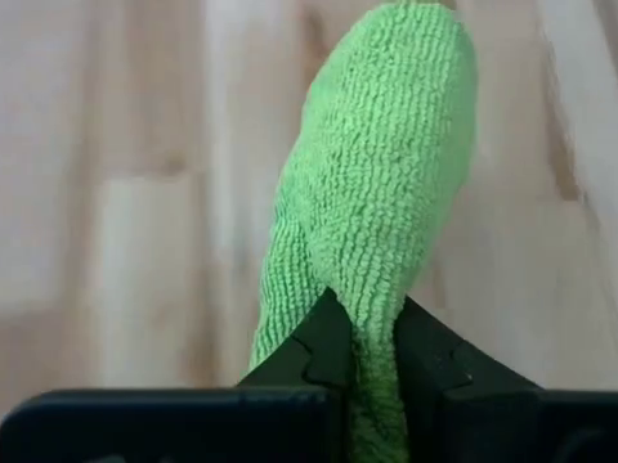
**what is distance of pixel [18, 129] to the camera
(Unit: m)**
approximately 0.161 m

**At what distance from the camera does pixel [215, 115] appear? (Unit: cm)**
approximately 17.4 cm

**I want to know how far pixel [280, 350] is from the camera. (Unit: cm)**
approximately 7.0 cm

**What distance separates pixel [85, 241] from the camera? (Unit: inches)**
approximately 6.1 in

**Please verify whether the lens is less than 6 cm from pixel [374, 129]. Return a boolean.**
false

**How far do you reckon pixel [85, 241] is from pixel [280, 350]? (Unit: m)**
approximately 0.114 m

